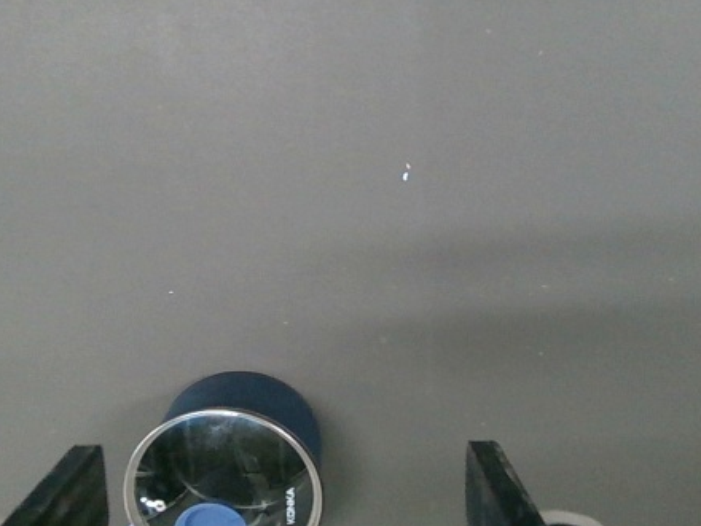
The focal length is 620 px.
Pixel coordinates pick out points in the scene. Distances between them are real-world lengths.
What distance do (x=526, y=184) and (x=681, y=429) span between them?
0.951 ft

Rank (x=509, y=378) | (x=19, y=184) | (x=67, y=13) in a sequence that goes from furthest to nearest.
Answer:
(x=509, y=378)
(x=19, y=184)
(x=67, y=13)

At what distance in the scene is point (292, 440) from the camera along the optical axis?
0.517 m

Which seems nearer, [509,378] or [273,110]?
[273,110]

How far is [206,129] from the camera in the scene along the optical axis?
528 mm

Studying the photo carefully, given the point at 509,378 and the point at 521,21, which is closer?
the point at 521,21

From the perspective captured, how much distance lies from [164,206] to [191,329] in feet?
0.389

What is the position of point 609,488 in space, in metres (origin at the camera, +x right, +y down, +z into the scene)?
(0.256, 0.224, 0.624)

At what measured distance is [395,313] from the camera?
57.5 centimetres

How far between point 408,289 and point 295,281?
10.4 centimetres

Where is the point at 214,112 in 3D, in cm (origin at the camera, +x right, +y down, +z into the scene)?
(-11.7, -13.0, 52.4)

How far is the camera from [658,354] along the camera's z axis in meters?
0.586

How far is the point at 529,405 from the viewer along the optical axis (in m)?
0.600

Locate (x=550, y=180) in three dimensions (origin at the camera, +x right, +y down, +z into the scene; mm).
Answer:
(173, -72, 542)

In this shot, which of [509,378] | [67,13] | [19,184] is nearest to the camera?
[67,13]

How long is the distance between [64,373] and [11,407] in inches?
2.70

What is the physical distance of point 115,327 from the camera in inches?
22.75

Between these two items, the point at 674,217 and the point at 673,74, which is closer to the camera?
the point at 673,74

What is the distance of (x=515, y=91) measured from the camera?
1.708ft

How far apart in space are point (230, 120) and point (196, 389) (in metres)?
0.250

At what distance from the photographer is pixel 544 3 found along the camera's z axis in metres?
0.501

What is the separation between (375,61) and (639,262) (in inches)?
11.64

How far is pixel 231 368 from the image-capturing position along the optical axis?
590 millimetres
